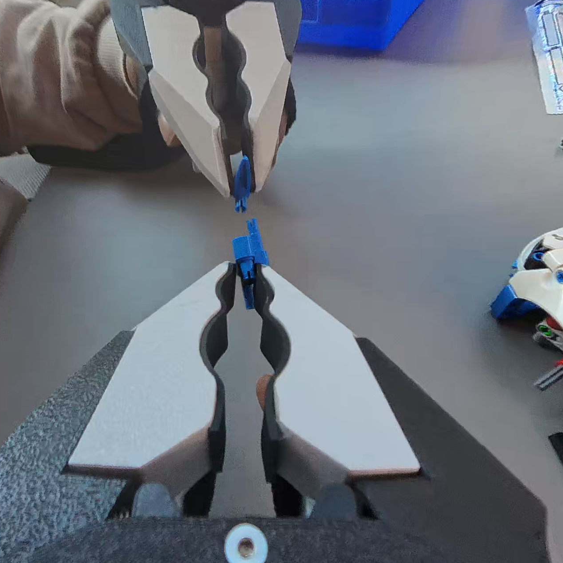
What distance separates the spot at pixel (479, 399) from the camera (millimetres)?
about 175mm

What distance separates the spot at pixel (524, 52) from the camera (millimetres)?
about 332mm

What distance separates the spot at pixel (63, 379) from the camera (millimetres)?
about 200mm

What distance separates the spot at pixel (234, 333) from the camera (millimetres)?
about 208mm

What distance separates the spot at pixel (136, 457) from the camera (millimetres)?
about 61mm

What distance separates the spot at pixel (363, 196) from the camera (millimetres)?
about 259mm

